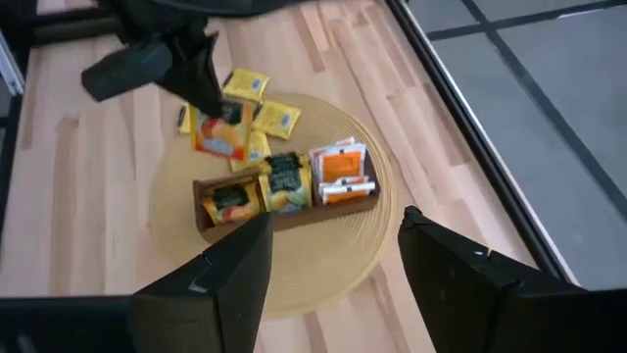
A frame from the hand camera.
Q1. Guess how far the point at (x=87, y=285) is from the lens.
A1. 42.4 cm or so.

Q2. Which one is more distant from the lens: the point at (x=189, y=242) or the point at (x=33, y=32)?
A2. The point at (x=33, y=32), I'd say.

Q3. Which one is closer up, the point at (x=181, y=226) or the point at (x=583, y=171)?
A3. Should be the point at (x=181, y=226).

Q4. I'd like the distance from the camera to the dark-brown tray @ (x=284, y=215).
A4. Close to 42.4 cm.

